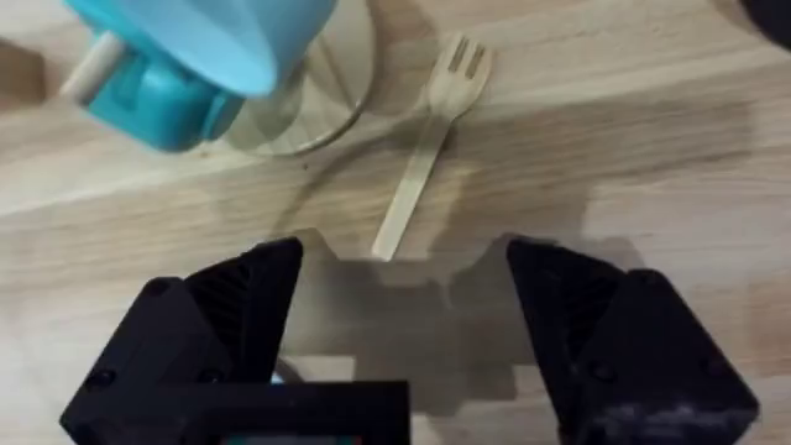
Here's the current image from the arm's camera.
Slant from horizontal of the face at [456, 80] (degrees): 1
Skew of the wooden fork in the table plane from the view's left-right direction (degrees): 63
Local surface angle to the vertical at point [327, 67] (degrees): 86
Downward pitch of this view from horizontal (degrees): 83
